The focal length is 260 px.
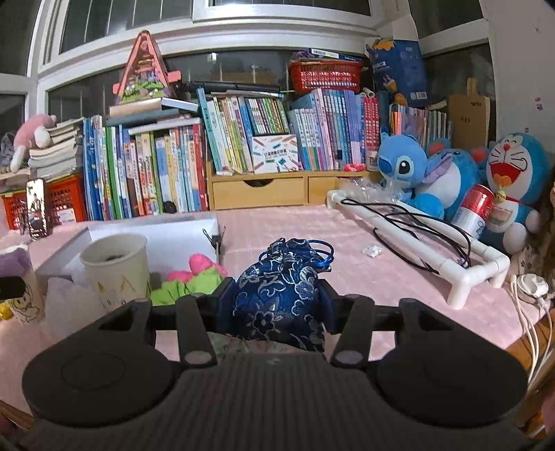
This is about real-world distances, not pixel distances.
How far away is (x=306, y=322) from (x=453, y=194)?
534mm

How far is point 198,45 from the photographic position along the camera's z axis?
669 mm

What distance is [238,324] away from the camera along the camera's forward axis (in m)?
0.12

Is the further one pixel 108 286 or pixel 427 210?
pixel 427 210

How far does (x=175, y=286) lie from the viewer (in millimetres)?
247

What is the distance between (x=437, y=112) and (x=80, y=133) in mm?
1019

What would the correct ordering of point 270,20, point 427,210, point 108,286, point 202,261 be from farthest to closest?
point 270,20
point 427,210
point 202,261
point 108,286

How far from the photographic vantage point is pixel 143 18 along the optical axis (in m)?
0.66

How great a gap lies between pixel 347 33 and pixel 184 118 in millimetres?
626

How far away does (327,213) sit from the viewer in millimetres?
583

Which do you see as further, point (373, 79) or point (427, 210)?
point (373, 79)

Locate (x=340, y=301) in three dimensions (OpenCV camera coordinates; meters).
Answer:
(0.026, 0.033, 0.099)

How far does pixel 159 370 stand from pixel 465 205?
505 mm

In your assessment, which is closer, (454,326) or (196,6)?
(454,326)

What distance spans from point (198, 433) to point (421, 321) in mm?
76

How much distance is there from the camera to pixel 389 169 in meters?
0.55

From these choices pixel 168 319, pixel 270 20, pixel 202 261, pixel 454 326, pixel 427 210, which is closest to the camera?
pixel 454 326

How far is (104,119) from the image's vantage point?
0.54m

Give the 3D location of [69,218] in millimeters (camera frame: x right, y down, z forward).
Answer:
(-579, -9, 559)

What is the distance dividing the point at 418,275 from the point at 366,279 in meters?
0.08

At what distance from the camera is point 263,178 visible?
2.107ft

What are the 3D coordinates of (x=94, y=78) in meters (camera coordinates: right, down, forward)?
(-0.678, -0.534, 0.679)

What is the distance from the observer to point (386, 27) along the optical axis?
0.59 metres
